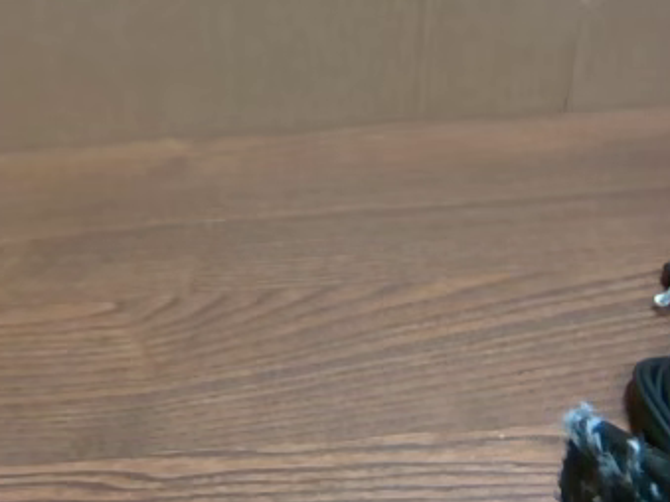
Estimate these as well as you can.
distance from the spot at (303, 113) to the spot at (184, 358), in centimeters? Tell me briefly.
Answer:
32.9 centimetres
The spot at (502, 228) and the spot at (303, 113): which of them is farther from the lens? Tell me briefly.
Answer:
The spot at (303, 113).
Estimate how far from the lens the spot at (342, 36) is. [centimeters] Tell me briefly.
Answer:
Roughly 58.0 centimetres.
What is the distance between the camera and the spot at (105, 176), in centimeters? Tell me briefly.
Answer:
Looks like 53.7 centimetres.
